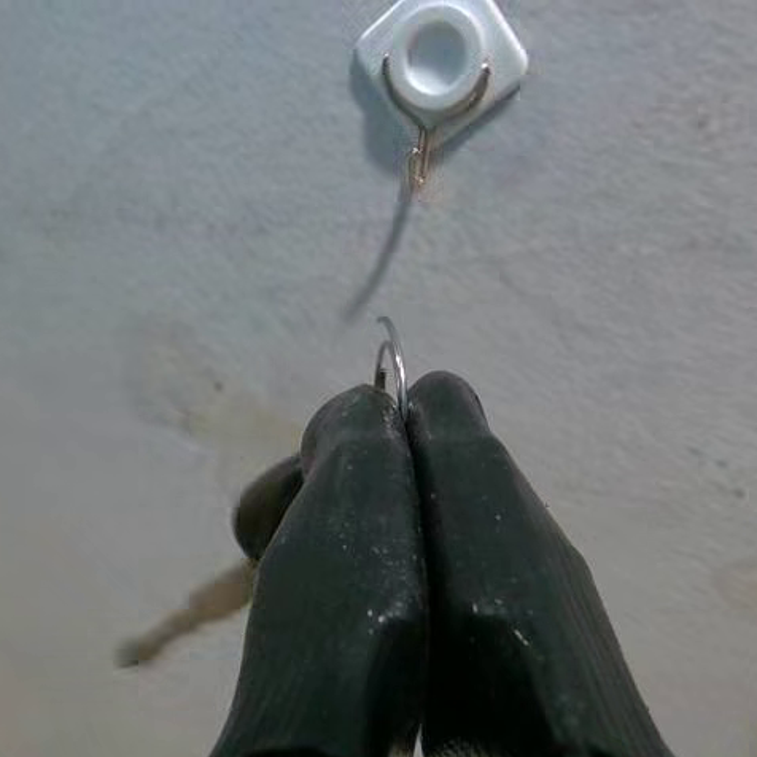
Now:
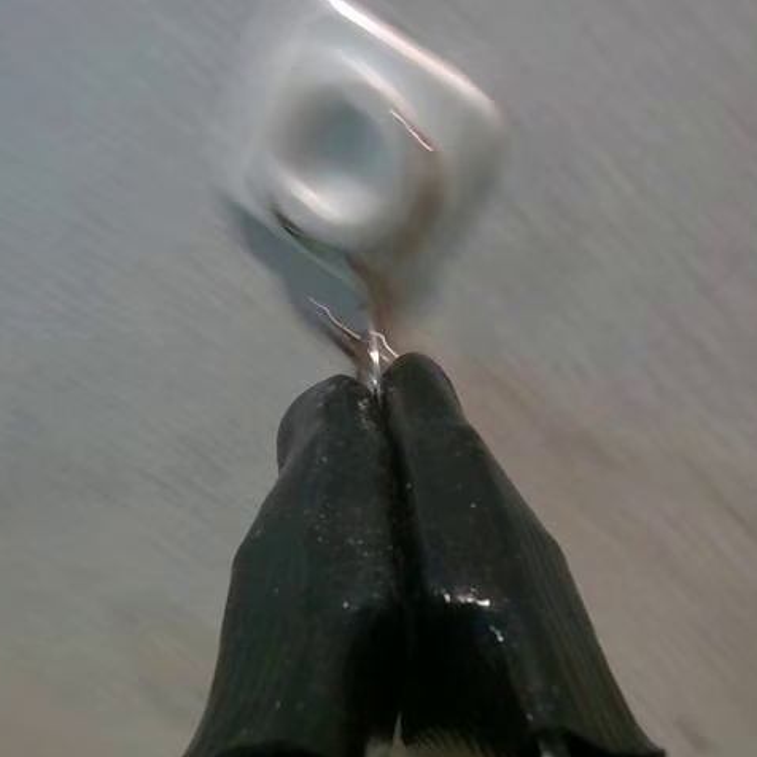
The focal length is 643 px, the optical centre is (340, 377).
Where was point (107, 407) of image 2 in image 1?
[189, 162]
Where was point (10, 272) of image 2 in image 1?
[150, 38]
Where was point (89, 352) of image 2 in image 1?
[193, 118]
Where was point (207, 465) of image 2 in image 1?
[254, 222]
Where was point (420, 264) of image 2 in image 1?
[453, 131]
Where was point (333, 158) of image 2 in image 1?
[431, 51]
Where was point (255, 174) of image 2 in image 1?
[377, 41]
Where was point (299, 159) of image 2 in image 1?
[410, 44]
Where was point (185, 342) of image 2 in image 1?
[273, 133]
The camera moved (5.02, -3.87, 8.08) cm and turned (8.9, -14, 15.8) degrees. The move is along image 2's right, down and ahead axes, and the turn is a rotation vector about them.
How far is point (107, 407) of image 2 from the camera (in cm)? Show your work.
Match in image 1: (189, 162)
Lens distortion: small
With the camera's turn undone = (189, 162) rotated by (-8.9, 14, -15.8) degrees = (314, 298)
Disparity in x = 314 − 107 = 207 px
Pixels from centre = 314 − 340 = -26 px
Depth = (focal length × move right − pixels from centre × move ahead) ÷ disparity = (643 × 5.02 − (-26) × 8.08) ÷ 207 = (3227.86 − (-210.08)) ÷ 207 = 3437.94 ÷ 207 = 16.6 cm
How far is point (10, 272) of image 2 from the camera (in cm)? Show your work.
Match in image 1: (150, 38)
Lens distortion: small
With the camera's turn undone = (150, 38) rotated by (-8.9, 14, -15.8) degrees = (255, 206)
Disparity in x = 255 − 10 = 245 px
Pixels from centre = 255 − 340 = -85 px
Depth = (focal length × move right − pixels from centre × move ahead) ÷ disparity = (643 × 5.02 − (-85) × 8.08) ÷ 245 = (3227.86 − (-686.8)) ÷ 245 = 3914.66 ÷ 245 = 16.0 cm
